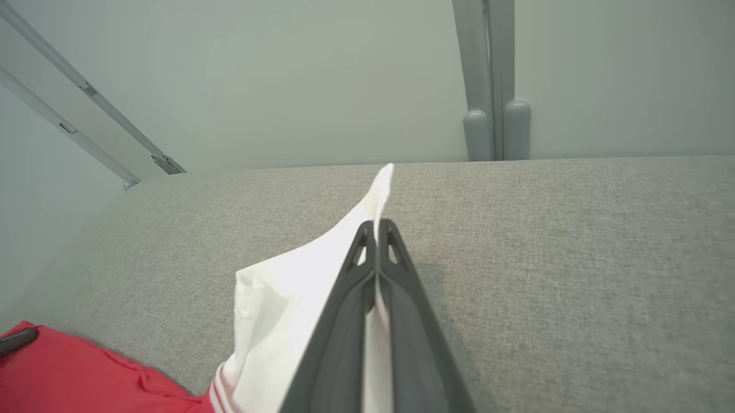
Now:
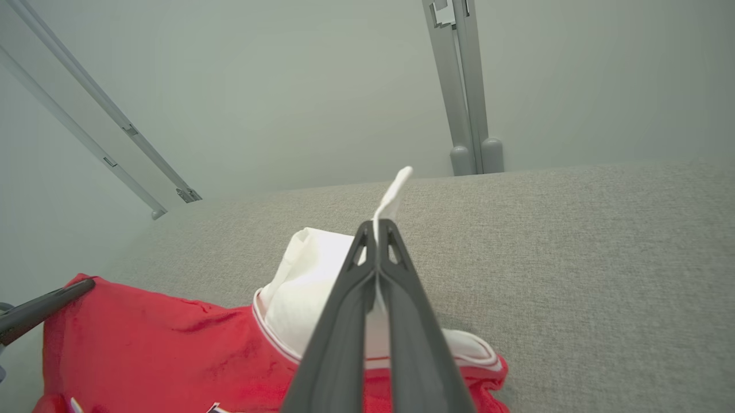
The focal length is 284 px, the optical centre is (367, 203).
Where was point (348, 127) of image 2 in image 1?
[336, 85]
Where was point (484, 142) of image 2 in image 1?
[508, 105]
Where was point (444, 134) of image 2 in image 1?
[458, 99]
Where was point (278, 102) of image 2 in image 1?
[249, 52]
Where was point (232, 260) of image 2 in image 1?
[167, 277]
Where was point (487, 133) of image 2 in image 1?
[512, 95]
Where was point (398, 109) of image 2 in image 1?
[399, 61]
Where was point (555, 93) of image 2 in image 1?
[612, 42]
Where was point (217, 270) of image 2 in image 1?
[148, 291]
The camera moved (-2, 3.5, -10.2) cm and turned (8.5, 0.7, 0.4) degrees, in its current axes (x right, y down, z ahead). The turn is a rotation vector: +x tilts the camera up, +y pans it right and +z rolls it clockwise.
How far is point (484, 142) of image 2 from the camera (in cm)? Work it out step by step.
Match in image 1: (508, 105)
Lens distortion: small
Corrected for the turn = (508, 105) rotated by (-8.5, -0.7, -0.4) degrees = (498, 150)
Shift in x = 498 - 484 = 14 px
Pixels from centre = 498 - 367 = 131 px
Depth = (focal length * move right - pixels from centre * move ahead) / shift = (284 * (-2) - 131 * (-10.2)) / 14 = (-568 - (-1336.2)) / 14 = 768.2 / 14 = 54.9 cm
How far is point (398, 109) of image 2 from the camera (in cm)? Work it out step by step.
Match in image 1: (399, 61)
Lens distortion: small
Corrected for the turn = (399, 61) rotated by (-8.5, -0.7, -0.4) degrees = (393, 110)
Shift in x = 393 - 398 = -5 px, too small to triangulate
Depth ≈ 56.9 cm
